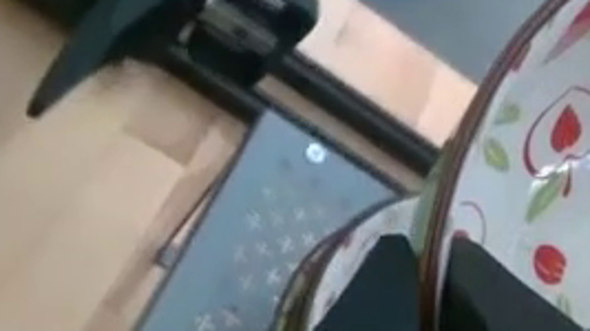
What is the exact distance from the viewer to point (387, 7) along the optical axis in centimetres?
201.6

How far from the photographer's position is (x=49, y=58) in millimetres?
467

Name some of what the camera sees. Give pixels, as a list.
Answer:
- stand [281,279]

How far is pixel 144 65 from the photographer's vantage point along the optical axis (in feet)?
1.64

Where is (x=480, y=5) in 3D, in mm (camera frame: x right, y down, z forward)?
(598, -515, 2256)

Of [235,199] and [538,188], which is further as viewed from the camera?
[235,199]

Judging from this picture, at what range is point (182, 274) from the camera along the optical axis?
0.27 metres

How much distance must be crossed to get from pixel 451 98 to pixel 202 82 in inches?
9.72

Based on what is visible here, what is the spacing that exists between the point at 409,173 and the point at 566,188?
0.42 meters

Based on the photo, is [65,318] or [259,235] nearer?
[259,235]

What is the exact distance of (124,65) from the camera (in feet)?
1.61

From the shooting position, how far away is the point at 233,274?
0.28 m

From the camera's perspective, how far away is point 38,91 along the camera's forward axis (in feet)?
0.84

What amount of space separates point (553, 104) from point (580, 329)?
0.230 ft

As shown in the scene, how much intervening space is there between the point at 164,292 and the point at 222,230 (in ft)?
0.12

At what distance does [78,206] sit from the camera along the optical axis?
427 millimetres

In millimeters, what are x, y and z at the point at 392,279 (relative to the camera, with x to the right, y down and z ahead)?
(12, 14, 86)

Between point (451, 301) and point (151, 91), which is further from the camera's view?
point (151, 91)
